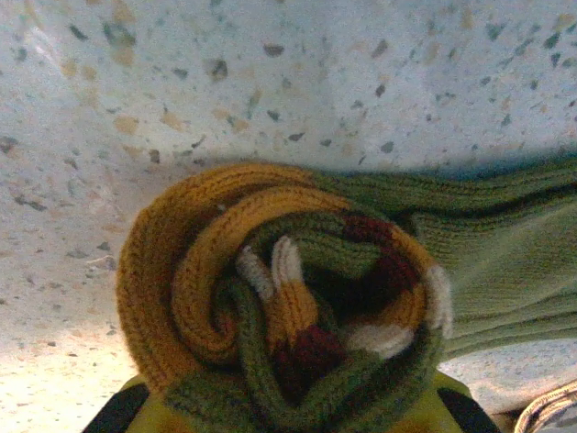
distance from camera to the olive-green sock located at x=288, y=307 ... 6.7 centimetres.
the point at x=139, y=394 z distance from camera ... 6.0 centimetres.
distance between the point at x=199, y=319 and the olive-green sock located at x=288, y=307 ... 1.7 centimetres.
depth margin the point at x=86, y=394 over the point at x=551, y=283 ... 2.7 centimetres.
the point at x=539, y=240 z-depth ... 9.1 centimetres.
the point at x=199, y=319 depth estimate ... 6.7 centimetres.
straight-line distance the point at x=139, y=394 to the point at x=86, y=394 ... 8.8 centimetres.
